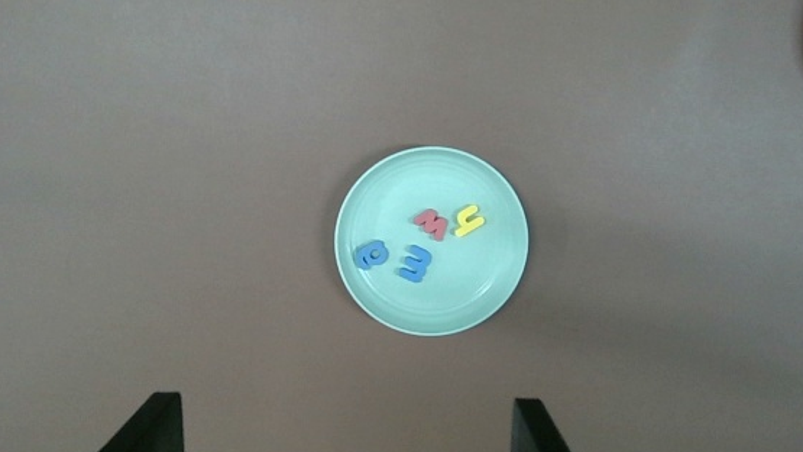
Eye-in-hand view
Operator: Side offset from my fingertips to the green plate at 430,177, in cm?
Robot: right: 5.8 cm
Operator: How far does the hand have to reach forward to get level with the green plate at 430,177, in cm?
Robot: 43.1 cm
